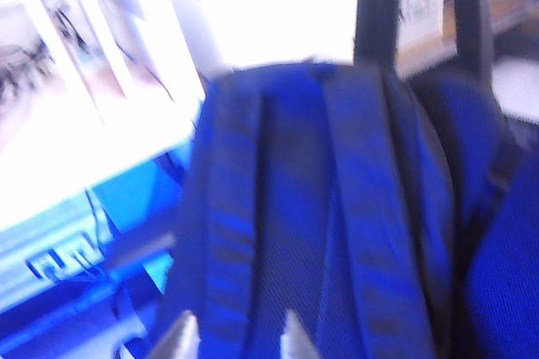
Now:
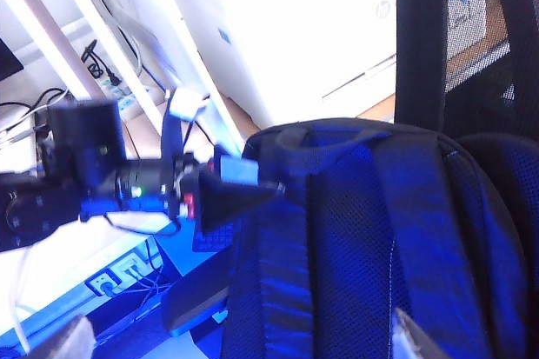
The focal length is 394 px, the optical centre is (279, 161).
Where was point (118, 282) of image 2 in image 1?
[63, 268]
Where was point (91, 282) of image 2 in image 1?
[33, 263]
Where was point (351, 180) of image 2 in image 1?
[301, 118]
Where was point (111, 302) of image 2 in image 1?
[54, 290]
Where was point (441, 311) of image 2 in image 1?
[373, 235]
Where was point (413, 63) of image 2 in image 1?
[368, 25]
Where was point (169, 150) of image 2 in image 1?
moved
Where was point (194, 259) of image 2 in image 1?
hidden
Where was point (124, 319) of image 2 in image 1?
[65, 307]
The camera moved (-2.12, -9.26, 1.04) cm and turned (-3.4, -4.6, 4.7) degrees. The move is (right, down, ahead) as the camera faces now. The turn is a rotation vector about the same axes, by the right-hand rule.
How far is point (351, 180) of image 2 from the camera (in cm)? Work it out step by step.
Same point in image 1: (301, 118)
Lens distortion: small
With the camera's turn undone = (301, 118) rotated by (3.4, 4.6, -4.7) degrees = (329, 91)
Parallax in y = 91 - 180 = -89 px
Pixels from centre = 91 - 161 = -70 px
Depth = (focal length * move down - pixels from centre * move ahead) / parallax = (394 * (-9.26) - (-70) * 1.04) / (-89) = (-3648.44 - (-72.8)) / (-89) = -3575.64 / (-89) = 40.2 cm
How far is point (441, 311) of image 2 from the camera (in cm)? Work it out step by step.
Same point in image 1: (373, 235)
Lens distortion: small
With the camera's turn undone = (373, 235) rotated by (3.4, 4.6, -4.7) degrees = (411, 203)
Parallax in y = 203 - 311 = -108 px
Pixels from centre = 203 - 161 = 42 px
Depth = (focal length * move down - pixels from centre * move ahead) / parallax = (394 * (-9.26) - 42 * 1.04) / (-108) = (-3648.44 - 43.68) / (-108) = -3692.12 / (-108) = 34.2 cm
